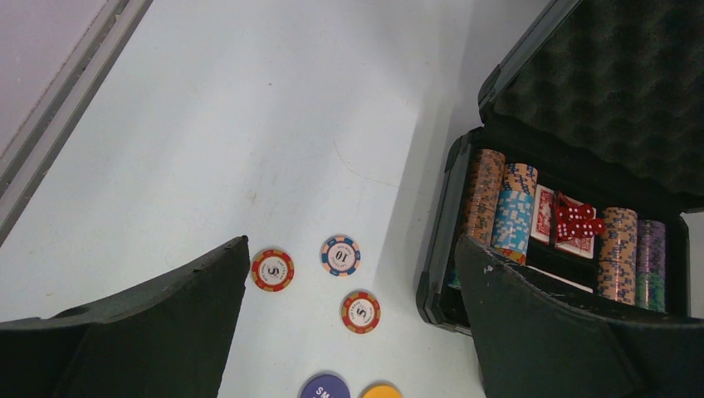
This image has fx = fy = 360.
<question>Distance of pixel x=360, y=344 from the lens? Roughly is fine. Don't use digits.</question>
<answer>Fourteen inches</answer>
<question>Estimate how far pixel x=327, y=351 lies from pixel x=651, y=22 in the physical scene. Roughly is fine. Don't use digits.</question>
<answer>Sixteen inches</answer>
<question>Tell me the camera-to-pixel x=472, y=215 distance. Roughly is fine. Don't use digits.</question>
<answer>Fifteen inches</answer>
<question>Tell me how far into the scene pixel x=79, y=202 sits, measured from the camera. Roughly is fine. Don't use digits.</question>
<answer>Twelve inches</answer>
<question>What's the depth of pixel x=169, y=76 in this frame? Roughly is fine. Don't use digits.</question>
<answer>Fourteen inches</answer>
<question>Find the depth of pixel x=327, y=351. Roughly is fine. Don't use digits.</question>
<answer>Thirteen inches</answer>
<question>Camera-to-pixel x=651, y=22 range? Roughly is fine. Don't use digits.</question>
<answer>Eleven inches</answer>
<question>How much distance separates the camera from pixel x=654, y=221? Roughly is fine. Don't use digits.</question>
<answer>Seventeen inches</answer>
